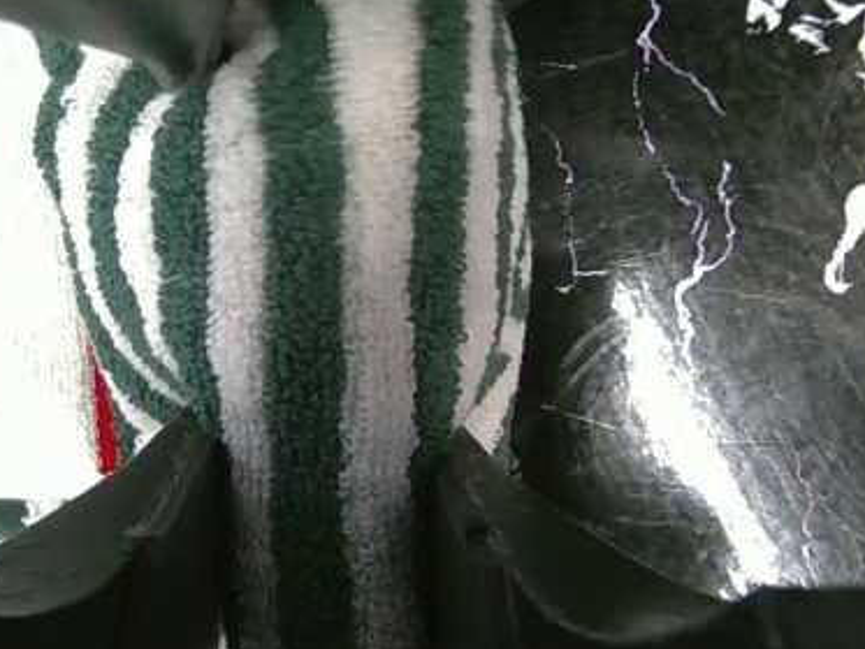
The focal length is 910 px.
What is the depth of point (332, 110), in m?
0.104
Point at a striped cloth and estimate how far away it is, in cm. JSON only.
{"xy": [297, 239], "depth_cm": 10.5}
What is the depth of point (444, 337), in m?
0.111
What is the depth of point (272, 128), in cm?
10.4
